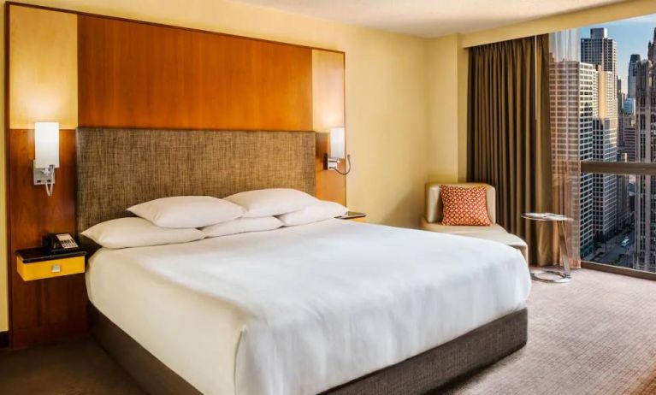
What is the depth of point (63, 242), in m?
2.938
